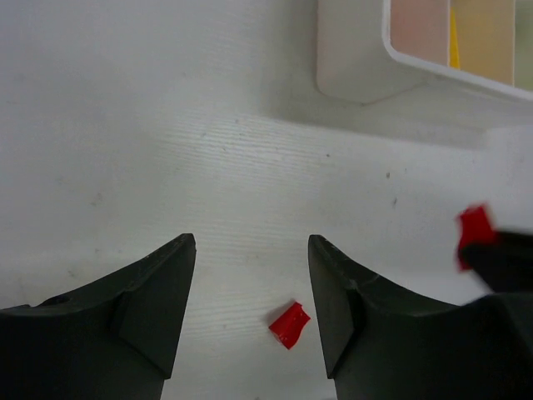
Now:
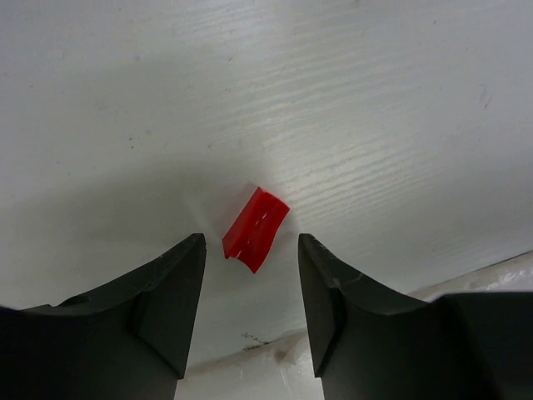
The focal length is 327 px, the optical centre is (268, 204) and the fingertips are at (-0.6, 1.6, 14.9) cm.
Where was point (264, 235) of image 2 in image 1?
[294, 329]
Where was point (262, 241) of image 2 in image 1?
[293, 332]
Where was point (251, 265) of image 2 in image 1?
[286, 345]
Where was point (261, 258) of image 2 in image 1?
[292, 342]
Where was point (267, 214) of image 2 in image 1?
[296, 317]
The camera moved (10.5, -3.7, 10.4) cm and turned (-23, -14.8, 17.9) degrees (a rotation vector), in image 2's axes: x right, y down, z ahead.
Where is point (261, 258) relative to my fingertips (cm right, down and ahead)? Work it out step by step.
Match in image 1: (292, 342)
Lens distortion: small
With the camera's turn undone = (292, 342) rotated by (23, 14.8, -17.9) degrees = (397, 182)
Parallax in x = 397 - 261 = 136 px
Pixels from centre = 397 - 268 = 129 px
Depth = (focal length · move right - pixels from centre · move ahead) / parallax = (327 · 10.5 - 129 · 10.4) / 136 = (3433.5 - 1341.6) / 136 = 2091.9 / 136 = 15.4 cm
Right of the camera = (x - centre x) · depth / focal length = (261 - 268) · 15.4 / 327 = -0.3 cm
Down from the camera = (y - centre y) · depth / focal length = (258 - 204) · 15.4 / 327 = 2.5 cm
From the fingertips = (right, down, depth) - fingertips = (-0.3, 2.5, 15.4) - (-0.6, 1.6, 14.9) = (0.3, 0.9, 0.5) cm
Is that point where the fingertips would close? yes
